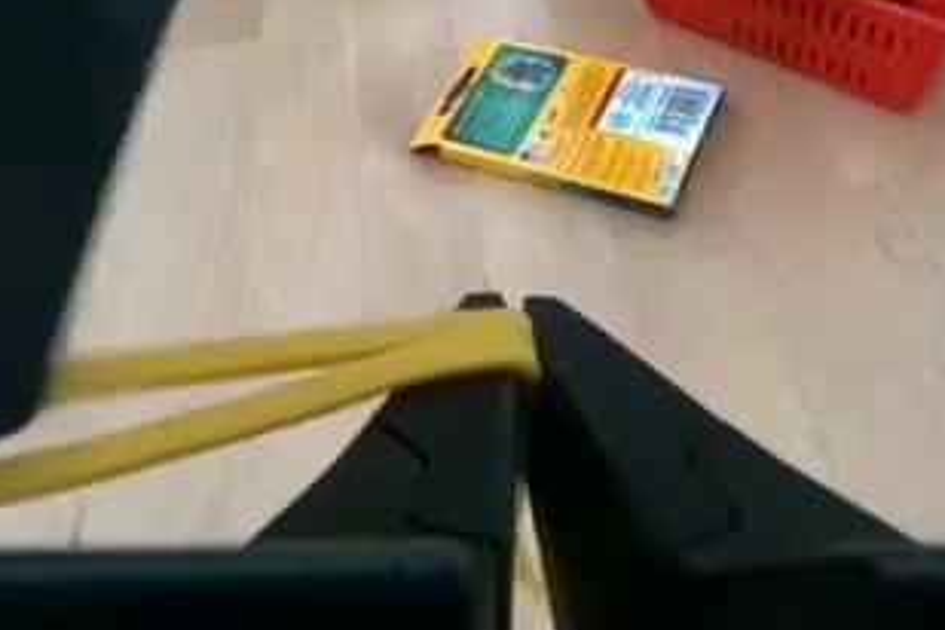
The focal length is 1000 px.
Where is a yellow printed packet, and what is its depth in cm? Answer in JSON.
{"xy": [573, 120], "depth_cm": 40.4}
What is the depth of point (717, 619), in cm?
5.4
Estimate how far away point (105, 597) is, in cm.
3.3
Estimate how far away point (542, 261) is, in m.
0.37
